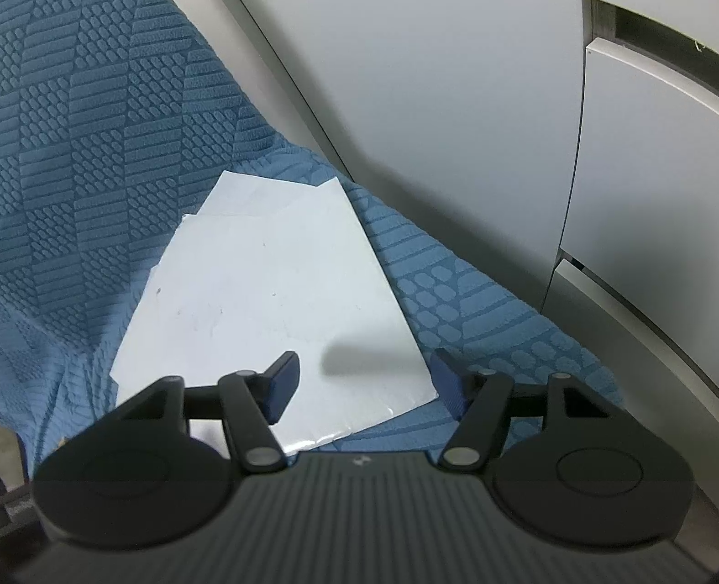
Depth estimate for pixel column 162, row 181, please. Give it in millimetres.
290
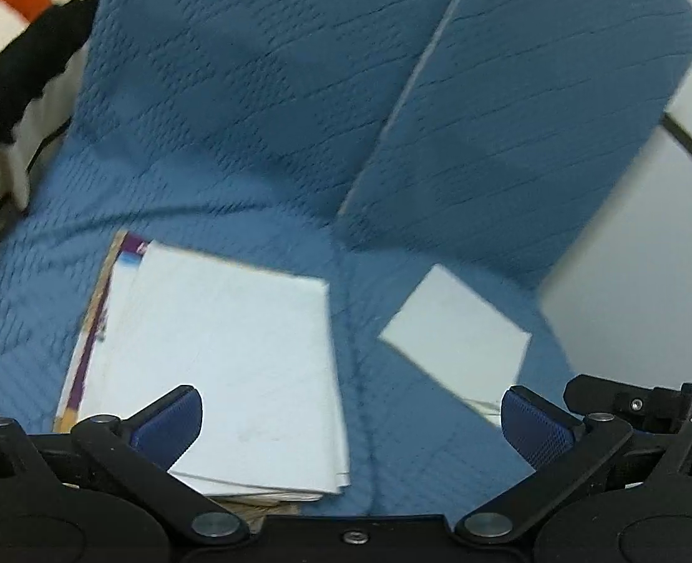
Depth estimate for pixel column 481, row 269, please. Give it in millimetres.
678
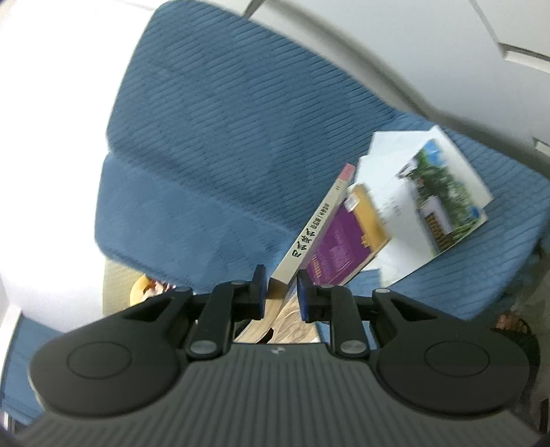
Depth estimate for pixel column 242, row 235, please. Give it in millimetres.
628
